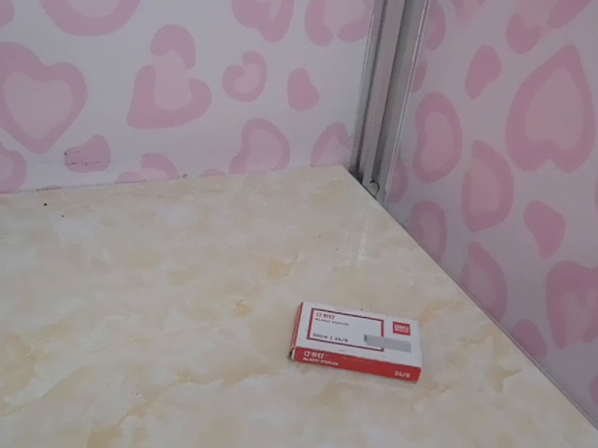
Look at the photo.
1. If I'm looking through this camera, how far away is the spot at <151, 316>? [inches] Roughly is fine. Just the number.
12
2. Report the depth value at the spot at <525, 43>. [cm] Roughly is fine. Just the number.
38
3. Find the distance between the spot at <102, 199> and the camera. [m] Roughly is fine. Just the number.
0.40
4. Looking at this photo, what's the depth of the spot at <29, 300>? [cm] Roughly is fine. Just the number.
29
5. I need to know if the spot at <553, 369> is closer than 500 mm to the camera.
yes
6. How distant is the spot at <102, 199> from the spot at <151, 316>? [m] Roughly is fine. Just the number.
0.14
